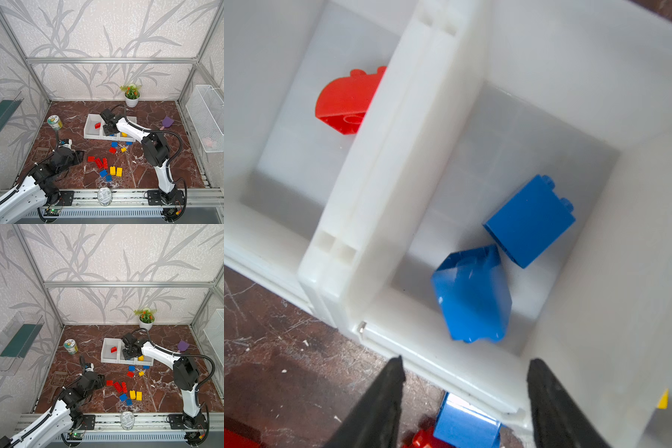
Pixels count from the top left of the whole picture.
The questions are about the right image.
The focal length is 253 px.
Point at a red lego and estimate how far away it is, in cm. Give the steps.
Pixel: (345, 103)
Opposite edges: (332, 127), (358, 69)
Apparent span = sqrt((358 - 332)^2 + (127 - 69)^2) = 64 px
True span ≈ 3.5 cm
Distance = focal length * true span / apparent span = 253 * 3.5 / 64 = 13.8 cm
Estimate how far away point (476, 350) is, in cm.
15.4
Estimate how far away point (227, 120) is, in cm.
14.7
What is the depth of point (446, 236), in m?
0.17
